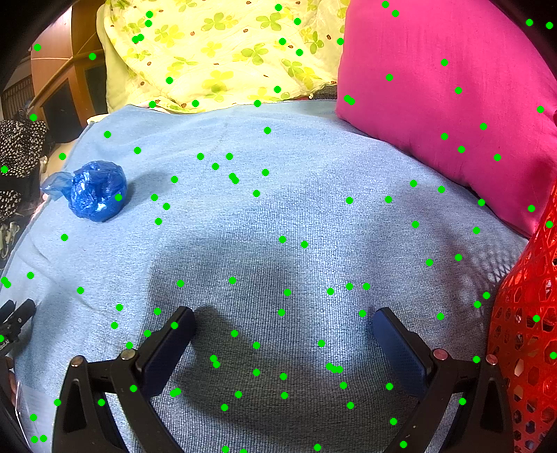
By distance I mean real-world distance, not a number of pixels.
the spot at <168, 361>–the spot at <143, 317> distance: 0.050m
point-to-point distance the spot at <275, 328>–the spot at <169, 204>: 0.147m
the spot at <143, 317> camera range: 0.105m
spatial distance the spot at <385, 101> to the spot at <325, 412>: 0.286m
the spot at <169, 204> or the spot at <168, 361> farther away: the spot at <169, 204>
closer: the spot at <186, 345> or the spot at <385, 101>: the spot at <186, 345>
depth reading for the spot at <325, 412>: 0.075m
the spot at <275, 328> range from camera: 0.104m
